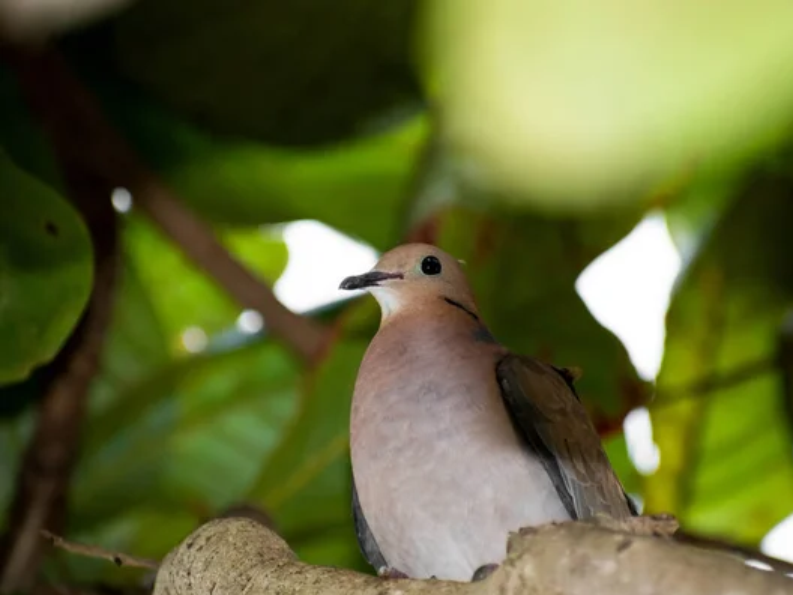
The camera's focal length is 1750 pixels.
Is pixel column 74, row 50 or the brown dove seen at column 461, row 430 the nearer one? Answer in JSON.
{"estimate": "brown dove seen at column 461, row 430"}

Is pixel column 244, row 21 or the thin twig seen at column 99, row 553 the nearer one? Answer in JSON.
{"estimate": "thin twig seen at column 99, row 553"}

Is pixel column 331, row 33 or pixel column 542, row 462 the nearer one? Answer in JSON.
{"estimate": "pixel column 542, row 462"}

How far from the brown dove seen at column 461, row 430 is the thin twig seen at column 99, row 553, in cm? Answer in JSON.
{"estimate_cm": 15.3}

Could you tell me how far apart pixel column 74, row 50 and pixel column 331, row 33 really are, in cm? Answer in JSON.
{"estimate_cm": 17.0}

